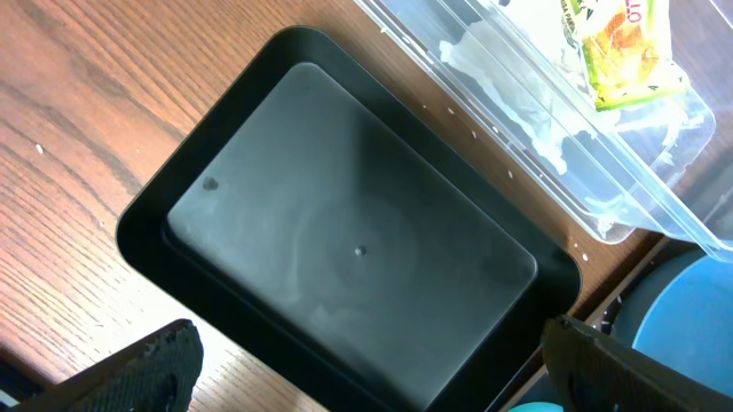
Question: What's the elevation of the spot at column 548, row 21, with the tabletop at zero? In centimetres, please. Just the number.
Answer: 1.6

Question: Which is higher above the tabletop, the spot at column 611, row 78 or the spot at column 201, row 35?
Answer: spot at column 611, row 78

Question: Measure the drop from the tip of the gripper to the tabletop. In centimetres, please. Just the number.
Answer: 18.4

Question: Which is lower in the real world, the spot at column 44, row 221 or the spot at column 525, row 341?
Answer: spot at column 44, row 221

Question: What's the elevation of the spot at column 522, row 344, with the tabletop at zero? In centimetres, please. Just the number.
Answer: 2.9

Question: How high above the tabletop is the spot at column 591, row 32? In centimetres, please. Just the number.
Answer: 4.2

